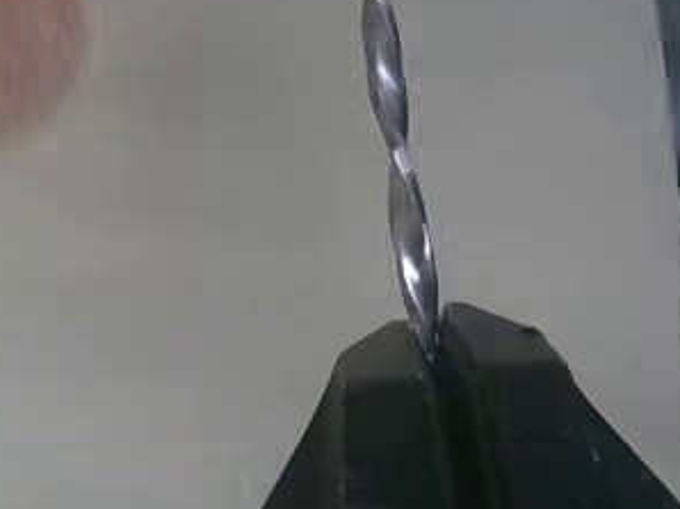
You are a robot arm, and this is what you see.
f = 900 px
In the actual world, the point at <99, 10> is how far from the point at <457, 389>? 6.7 inches
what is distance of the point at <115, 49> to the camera 8.4 inches
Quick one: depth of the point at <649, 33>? 9.2 inches
